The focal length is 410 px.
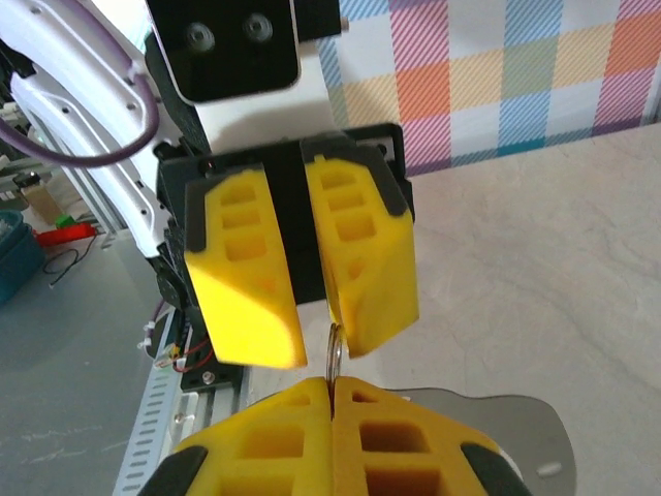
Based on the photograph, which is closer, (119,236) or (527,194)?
(527,194)

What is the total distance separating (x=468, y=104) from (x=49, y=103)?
608 mm

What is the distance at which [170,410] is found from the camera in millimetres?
439

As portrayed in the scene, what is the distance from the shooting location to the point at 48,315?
0.612m

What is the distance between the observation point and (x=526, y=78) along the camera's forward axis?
67.3 cm

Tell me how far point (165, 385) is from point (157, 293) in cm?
17.4

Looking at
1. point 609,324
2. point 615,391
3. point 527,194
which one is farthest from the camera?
point 527,194

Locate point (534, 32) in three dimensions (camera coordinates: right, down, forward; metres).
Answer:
(0.327, -0.340, 0.630)

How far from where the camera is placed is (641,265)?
0.460 metres

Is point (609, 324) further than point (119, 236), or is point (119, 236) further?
point (119, 236)

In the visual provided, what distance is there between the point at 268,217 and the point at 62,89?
1.066 ft

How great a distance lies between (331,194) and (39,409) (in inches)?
21.08

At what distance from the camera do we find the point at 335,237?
0.106 m

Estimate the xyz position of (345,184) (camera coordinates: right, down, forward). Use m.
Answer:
(0.006, -0.020, 0.127)

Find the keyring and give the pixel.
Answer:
(335, 357)

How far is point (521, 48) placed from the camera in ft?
2.108

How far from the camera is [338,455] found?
0.200ft

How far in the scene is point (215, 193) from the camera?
123 millimetres
